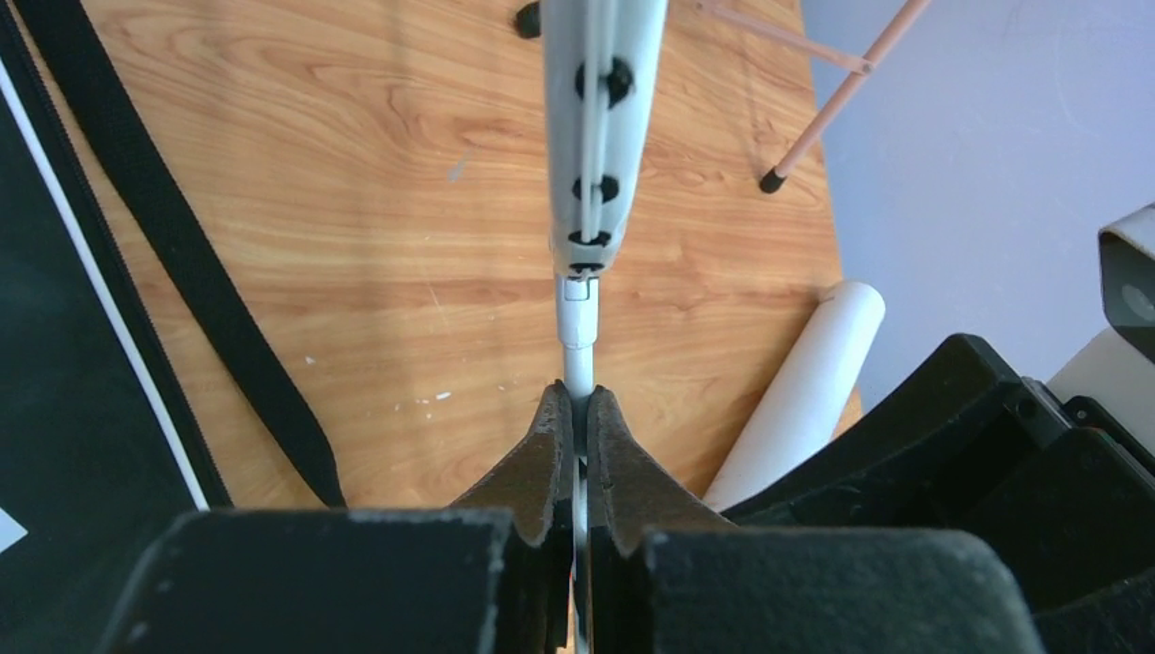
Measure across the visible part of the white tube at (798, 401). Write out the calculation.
Real size ≈ 6.4 cm
Opposite edges: (771, 385), (836, 424)
Size in pixels = sqrt((836 - 771)^2 + (424 - 385)^2) = 76 px
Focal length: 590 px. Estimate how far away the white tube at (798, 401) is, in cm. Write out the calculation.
Distance = focal length * real size / size in pixels = 590 * 6.4 / 76 = 49.7 cm
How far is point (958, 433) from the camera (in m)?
0.17
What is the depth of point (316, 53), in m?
0.28
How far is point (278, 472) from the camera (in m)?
0.25
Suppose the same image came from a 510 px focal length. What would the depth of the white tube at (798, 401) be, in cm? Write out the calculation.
Distance = focal length * real size / size in pixels = 510 * 6.4 / 76 = 42.9 cm
